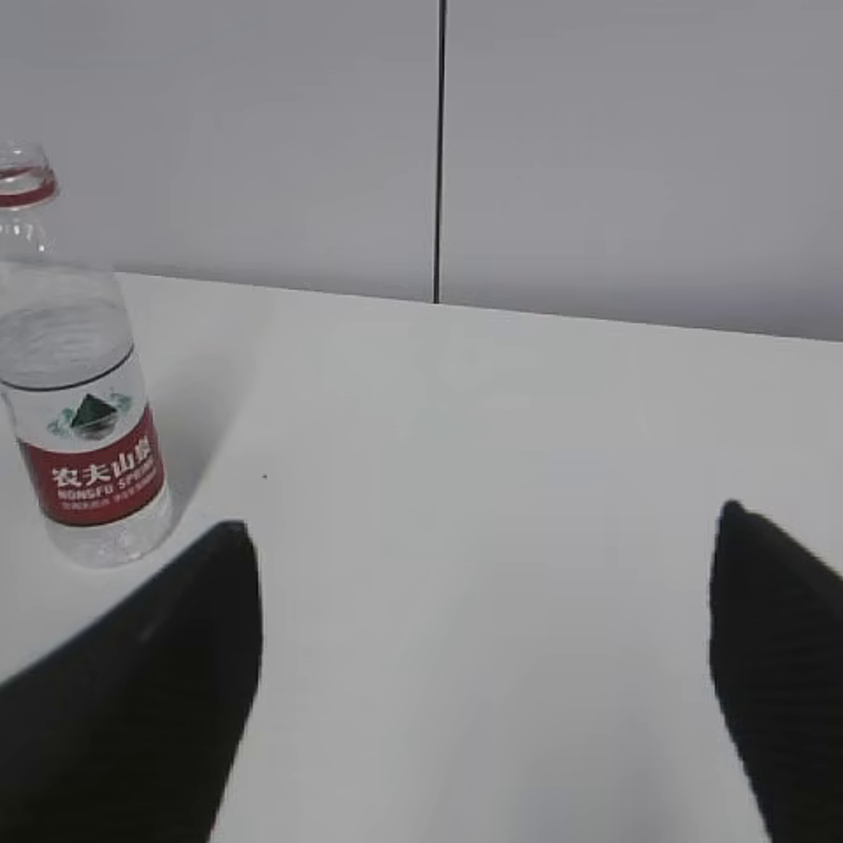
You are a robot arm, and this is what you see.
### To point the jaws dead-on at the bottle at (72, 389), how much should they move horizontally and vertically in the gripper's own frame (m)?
0.188 metres left; 0.093 metres down.

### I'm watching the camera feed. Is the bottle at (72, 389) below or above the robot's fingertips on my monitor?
Above.

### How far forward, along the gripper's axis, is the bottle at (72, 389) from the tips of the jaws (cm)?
27.3 centimetres.

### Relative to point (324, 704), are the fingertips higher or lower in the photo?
Higher.

